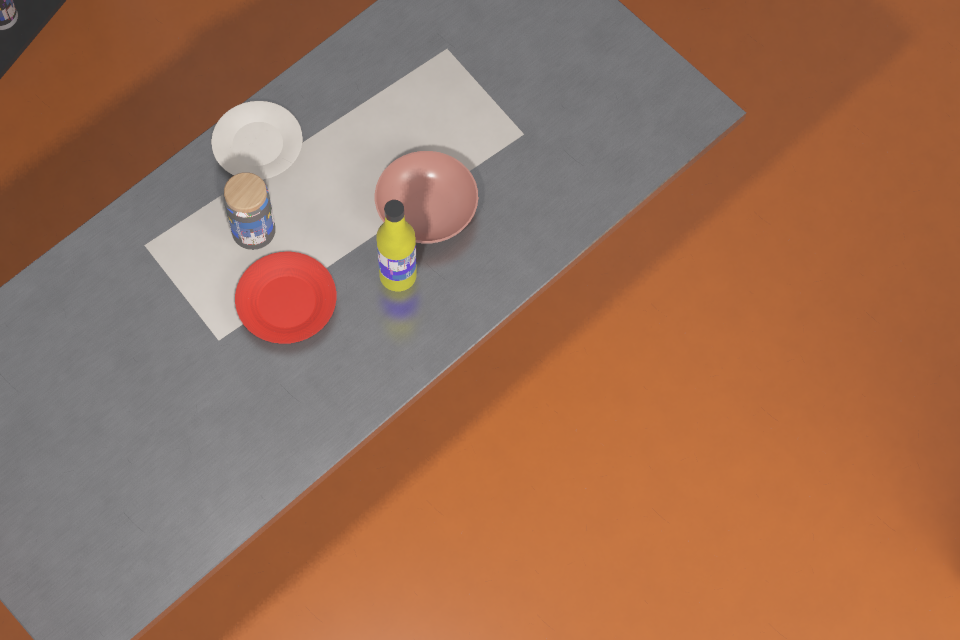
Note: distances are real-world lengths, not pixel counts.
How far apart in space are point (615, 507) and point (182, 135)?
119.7 centimetres

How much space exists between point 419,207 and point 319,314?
0.252 m

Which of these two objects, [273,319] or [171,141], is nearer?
[273,319]

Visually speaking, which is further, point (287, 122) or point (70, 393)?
point (287, 122)

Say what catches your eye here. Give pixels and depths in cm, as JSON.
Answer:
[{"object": "bottle", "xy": [396, 249], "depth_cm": 271.6}, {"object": "plate", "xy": [285, 297], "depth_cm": 283.6}]

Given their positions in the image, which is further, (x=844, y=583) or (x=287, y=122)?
(x=844, y=583)

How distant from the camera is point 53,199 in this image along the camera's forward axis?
363.8cm

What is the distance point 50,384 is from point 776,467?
142.1cm

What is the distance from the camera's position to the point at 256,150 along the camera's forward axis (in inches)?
115.92

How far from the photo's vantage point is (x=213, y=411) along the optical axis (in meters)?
2.759

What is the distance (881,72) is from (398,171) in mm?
1365

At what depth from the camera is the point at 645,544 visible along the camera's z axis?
3361mm

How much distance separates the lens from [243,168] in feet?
9.589

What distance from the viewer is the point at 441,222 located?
2.895m

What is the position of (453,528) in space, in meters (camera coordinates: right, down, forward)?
(-0.050, 0.397, 3.367)

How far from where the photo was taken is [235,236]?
9.339 ft

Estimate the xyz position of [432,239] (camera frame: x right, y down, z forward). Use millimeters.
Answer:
(-77, -130, 2866)

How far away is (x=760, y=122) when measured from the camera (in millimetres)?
3741
